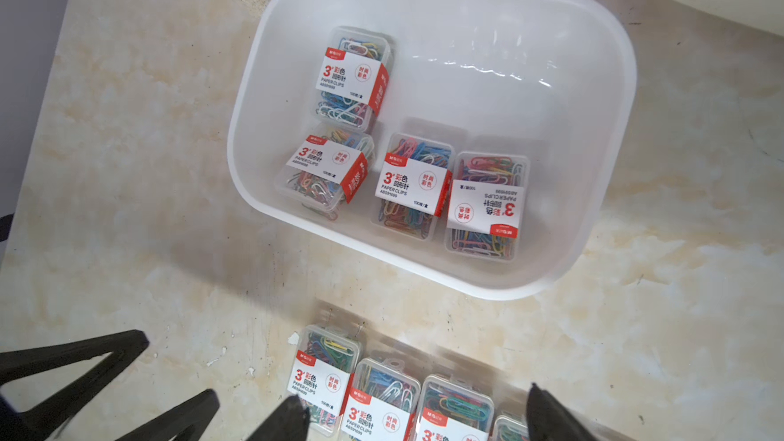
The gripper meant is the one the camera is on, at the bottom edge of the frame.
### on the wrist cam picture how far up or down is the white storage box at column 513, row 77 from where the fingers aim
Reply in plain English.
9.2 centimeters up in the tool frame.

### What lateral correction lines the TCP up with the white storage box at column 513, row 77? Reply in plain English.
Something like 7.1 centimeters right.

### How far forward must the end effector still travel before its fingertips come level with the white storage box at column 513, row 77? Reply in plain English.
About 19.7 centimeters.

